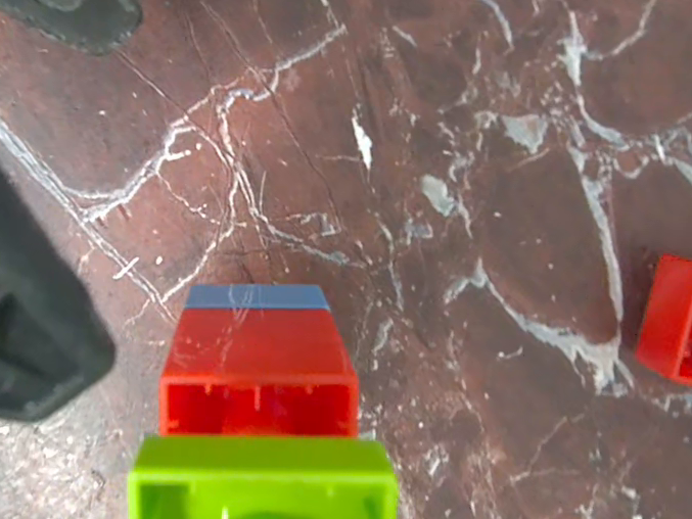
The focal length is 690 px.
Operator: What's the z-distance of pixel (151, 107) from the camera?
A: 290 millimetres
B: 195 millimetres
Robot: B
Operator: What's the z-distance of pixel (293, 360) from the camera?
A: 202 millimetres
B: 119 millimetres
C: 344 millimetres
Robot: B
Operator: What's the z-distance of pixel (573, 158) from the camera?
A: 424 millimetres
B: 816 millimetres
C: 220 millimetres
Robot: C
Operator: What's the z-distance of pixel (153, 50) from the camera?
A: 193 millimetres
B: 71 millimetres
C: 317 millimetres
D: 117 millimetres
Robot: A
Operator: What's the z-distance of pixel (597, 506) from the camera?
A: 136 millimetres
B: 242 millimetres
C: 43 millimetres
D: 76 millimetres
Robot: B
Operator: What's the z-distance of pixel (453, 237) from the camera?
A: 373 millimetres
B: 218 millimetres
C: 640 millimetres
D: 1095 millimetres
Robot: B
